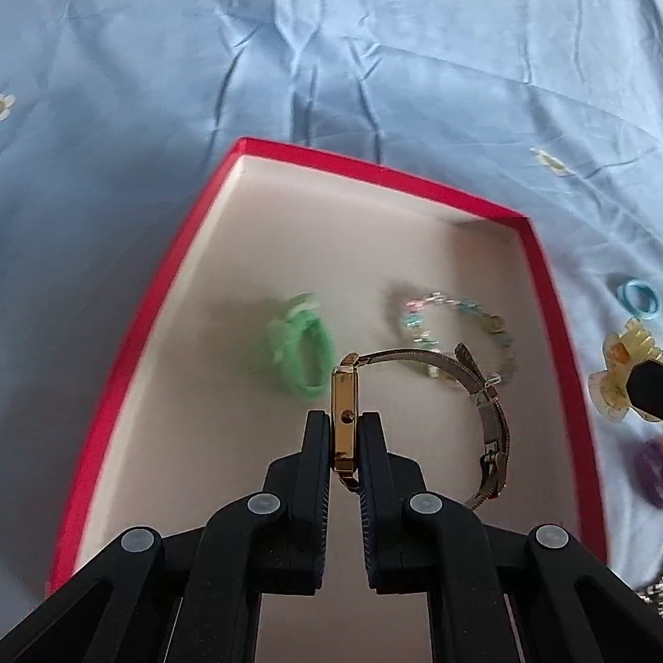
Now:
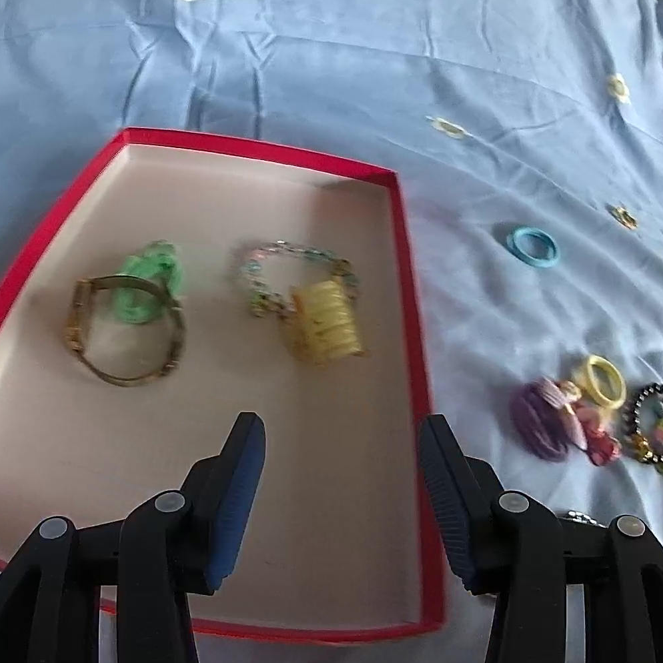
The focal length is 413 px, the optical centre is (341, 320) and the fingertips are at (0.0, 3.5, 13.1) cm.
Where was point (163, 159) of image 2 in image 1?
[281, 177]
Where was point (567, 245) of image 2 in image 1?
out of view
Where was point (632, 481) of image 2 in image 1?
out of view
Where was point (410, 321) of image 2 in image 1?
[567, 386]
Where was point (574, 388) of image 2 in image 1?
out of view
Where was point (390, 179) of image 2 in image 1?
[523, 224]
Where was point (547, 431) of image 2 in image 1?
out of view
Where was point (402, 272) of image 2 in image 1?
[552, 331]
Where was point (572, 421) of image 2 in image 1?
out of view
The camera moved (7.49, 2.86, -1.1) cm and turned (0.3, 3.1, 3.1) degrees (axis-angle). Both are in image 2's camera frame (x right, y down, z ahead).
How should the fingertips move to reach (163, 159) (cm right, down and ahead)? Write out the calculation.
Same point in image 1: (281, 177)
Lens distortion: too large to triangulate
Depth: about 26.6 cm
Right of the camera: about -13.0 cm
Down from the camera: about -11.8 cm
Offset = (right, down, depth) - fingertips = (-13.0, -11.8, 26.6) - (0.0, 3.5, 13.1) = (-13.0, -15.3, 13.5) cm
If I closed now, would that point be between the fingertips? no
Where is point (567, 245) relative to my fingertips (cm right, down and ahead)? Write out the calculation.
Same point in image 1: out of view, so can't triangulate
Depth: about 29.7 cm
Right of the camera: about 18.5 cm
Down from the camera: about -6.1 cm
Offset = (right, down, depth) - fingertips = (18.5, -6.1, 29.7) - (0.0, 3.5, 13.1) = (18.5, -9.6, 16.6) cm
If I closed now, would that point be between the fingertips? no
